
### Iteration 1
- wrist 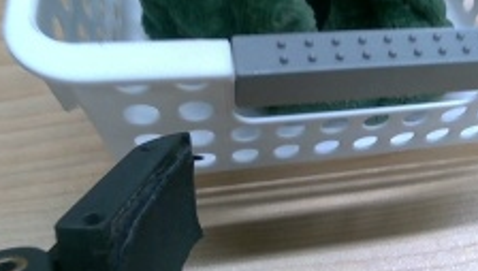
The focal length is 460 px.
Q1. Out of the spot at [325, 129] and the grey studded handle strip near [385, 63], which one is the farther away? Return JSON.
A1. {"answer": "spot at [325, 129]"}


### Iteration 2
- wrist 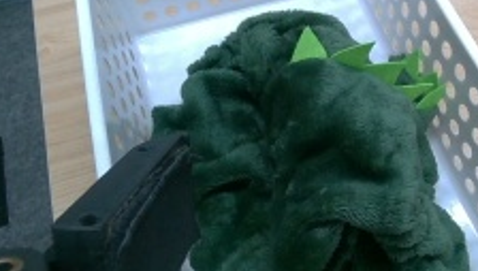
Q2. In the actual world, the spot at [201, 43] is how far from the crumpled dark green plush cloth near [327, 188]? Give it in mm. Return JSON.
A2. {"answer_mm": 175}

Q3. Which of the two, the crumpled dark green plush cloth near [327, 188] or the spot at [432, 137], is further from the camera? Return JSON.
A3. {"answer": "spot at [432, 137]"}


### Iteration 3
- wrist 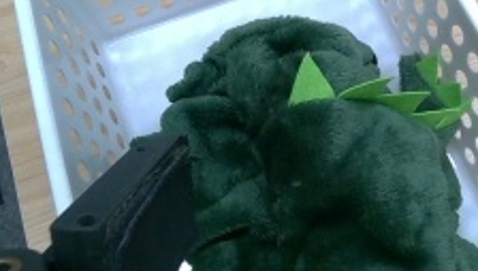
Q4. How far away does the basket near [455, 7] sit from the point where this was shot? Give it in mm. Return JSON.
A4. {"answer_mm": 178}

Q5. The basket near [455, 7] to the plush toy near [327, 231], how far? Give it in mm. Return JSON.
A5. {"answer_mm": 107}

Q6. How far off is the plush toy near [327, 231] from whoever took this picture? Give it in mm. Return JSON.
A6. {"answer_mm": 147}


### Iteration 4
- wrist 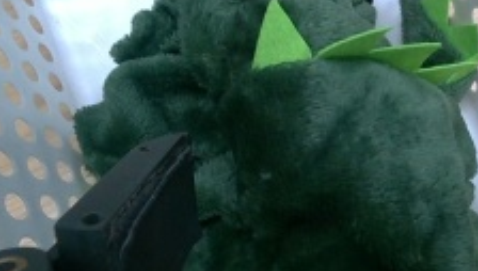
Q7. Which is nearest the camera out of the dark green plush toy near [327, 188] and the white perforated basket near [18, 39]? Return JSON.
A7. {"answer": "dark green plush toy"}

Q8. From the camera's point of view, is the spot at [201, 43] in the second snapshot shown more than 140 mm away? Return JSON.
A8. {"answer": true}

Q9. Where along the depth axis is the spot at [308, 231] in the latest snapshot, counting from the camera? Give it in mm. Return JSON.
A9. {"answer_mm": 114}


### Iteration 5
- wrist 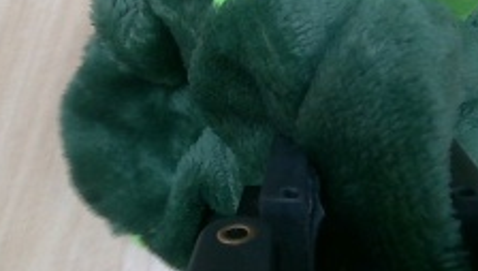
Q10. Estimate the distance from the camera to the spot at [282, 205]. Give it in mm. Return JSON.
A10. {"answer_mm": 74}

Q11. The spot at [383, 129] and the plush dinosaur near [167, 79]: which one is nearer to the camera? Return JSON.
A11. {"answer": "spot at [383, 129]"}

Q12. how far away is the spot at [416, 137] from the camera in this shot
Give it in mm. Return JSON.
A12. {"answer_mm": 69}

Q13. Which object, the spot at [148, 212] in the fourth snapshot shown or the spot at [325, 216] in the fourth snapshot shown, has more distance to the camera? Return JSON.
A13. {"answer": "spot at [325, 216] in the fourth snapshot shown"}

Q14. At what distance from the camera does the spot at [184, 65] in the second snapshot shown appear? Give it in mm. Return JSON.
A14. {"answer_mm": 301}


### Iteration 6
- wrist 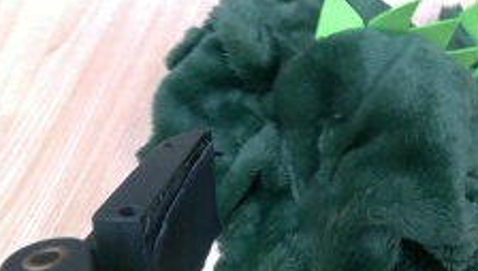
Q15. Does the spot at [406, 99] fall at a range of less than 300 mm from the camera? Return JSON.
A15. {"answer": true}

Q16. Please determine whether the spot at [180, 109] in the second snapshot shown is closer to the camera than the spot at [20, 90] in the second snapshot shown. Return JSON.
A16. {"answer": true}

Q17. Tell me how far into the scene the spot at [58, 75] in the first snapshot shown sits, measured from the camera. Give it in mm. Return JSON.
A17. {"answer_mm": 100}

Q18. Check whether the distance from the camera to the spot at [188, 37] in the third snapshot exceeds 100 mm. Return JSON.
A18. {"answer": true}

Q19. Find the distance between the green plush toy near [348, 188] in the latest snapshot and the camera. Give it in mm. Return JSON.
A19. {"answer_mm": 137}

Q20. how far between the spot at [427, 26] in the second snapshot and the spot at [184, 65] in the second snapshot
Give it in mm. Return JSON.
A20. {"answer_mm": 150}

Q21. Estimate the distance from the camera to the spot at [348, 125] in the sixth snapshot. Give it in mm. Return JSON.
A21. {"answer_mm": 144}

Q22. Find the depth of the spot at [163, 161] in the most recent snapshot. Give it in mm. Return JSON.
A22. {"answer_mm": 90}

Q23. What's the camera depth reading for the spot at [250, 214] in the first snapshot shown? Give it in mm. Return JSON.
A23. {"answer_mm": 165}

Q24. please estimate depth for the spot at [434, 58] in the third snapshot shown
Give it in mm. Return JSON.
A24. {"answer_mm": 207}

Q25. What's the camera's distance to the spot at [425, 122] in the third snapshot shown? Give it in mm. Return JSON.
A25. {"answer_mm": 183}

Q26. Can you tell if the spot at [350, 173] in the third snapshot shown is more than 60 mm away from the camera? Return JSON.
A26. {"answer": true}

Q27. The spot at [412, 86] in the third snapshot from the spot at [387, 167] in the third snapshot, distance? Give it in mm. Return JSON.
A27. {"answer_mm": 97}

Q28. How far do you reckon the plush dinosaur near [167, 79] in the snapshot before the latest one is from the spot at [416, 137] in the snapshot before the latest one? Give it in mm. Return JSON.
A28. {"answer_mm": 91}

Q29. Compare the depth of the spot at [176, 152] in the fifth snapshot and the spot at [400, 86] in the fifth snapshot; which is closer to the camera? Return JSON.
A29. {"answer": "spot at [400, 86] in the fifth snapshot"}

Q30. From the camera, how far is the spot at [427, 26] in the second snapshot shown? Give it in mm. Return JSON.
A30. {"answer_mm": 227}

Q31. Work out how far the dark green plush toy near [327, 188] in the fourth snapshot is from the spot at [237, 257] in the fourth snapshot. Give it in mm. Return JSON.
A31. {"answer_mm": 65}

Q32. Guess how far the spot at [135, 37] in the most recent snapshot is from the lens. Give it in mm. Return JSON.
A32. {"answer_mm": 261}

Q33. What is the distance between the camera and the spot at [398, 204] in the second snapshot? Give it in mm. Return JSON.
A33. {"answer_mm": 152}

